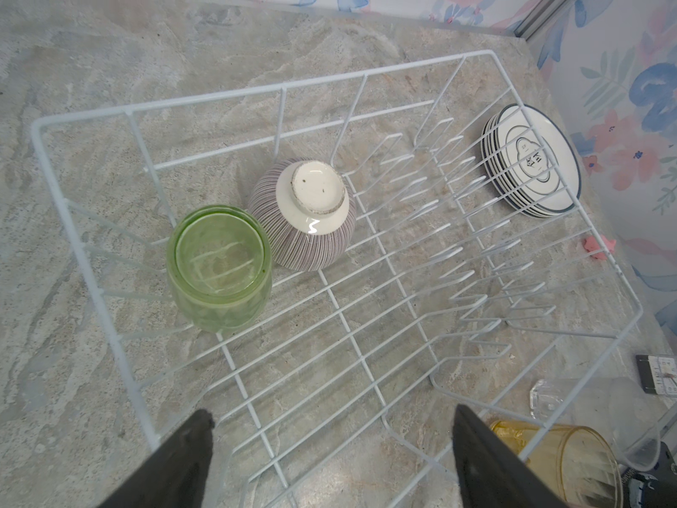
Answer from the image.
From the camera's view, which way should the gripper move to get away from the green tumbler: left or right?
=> right
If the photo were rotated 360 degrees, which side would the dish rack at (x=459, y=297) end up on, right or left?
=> right
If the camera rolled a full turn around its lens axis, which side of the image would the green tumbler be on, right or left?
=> left
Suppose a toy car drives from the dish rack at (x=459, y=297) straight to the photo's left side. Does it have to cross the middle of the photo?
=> yes
